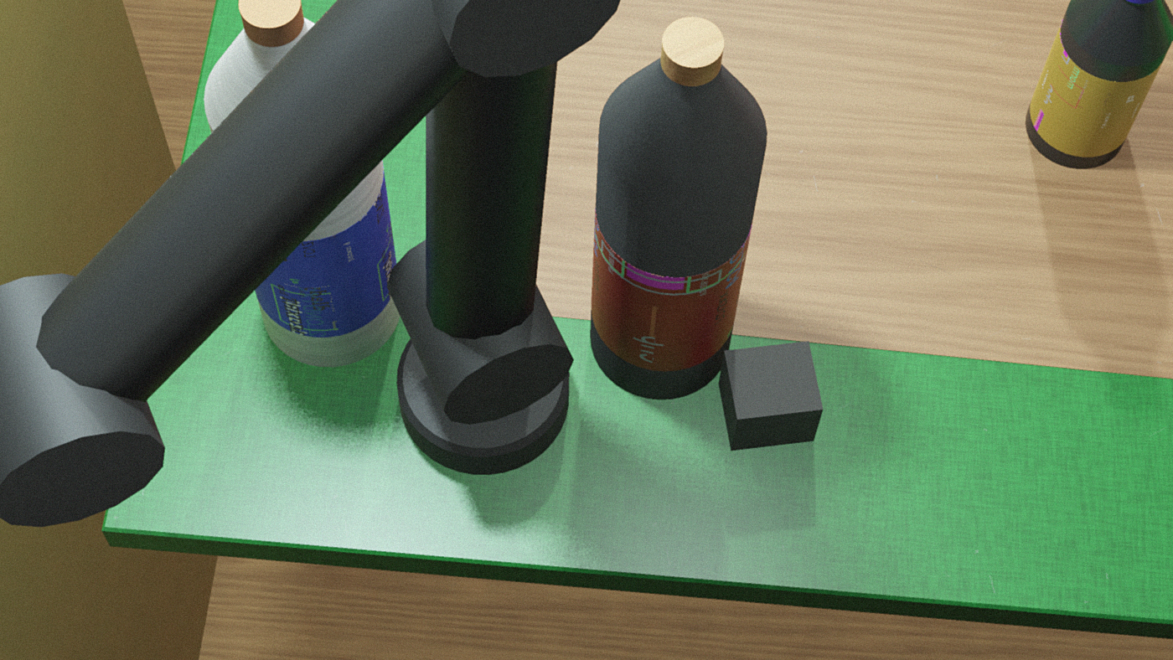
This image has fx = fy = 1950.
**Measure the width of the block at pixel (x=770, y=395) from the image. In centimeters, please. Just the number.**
5.8

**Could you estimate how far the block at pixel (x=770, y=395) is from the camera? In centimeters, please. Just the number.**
115.2

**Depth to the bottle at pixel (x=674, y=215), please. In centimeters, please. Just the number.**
100.5

